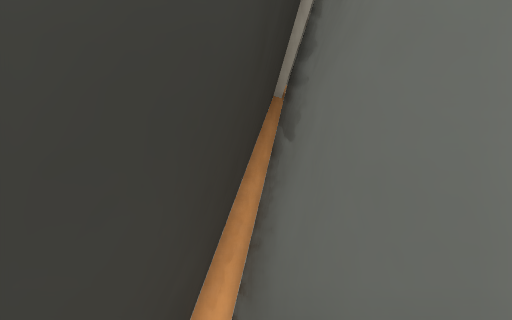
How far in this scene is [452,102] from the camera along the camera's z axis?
76 mm

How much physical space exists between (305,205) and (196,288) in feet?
1.562

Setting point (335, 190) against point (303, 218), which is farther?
point (303, 218)

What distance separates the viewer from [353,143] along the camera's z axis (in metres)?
0.149

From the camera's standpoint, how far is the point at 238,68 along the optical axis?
9.57 inches

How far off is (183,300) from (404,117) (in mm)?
459

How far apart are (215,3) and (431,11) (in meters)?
0.133

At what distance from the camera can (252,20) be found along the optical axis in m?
0.239

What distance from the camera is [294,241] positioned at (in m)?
0.220

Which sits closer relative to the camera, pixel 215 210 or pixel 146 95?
pixel 146 95

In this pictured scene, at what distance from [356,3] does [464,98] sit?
29.3 centimetres

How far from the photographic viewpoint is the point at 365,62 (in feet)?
0.570

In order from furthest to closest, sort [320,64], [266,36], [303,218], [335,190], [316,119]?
1. [320,64]
2. [266,36]
3. [316,119]
4. [303,218]
5. [335,190]

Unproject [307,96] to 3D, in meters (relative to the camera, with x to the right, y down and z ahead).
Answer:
(0.128, -0.158, 0.460)

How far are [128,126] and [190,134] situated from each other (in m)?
0.071

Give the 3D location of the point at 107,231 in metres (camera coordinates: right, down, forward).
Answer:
(-0.073, 0.035, 0.091)

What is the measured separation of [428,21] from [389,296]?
0.145m

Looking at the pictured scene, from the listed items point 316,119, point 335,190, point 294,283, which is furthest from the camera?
point 316,119

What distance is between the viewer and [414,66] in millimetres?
105

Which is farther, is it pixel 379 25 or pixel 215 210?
pixel 215 210

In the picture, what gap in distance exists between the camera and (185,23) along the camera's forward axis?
103 millimetres

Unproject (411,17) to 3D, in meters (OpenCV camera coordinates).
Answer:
(0.103, -0.094, 0.122)

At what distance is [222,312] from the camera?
616 millimetres
